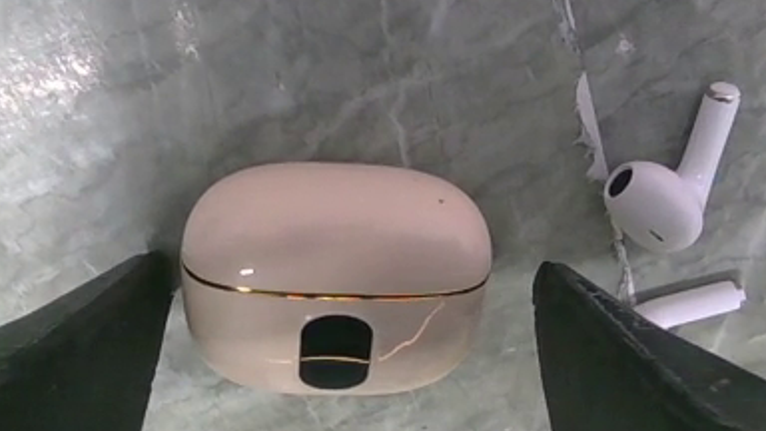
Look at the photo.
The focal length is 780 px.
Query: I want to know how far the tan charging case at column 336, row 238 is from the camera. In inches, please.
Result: 4.9 in
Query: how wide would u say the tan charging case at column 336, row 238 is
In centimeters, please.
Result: 5.2 cm
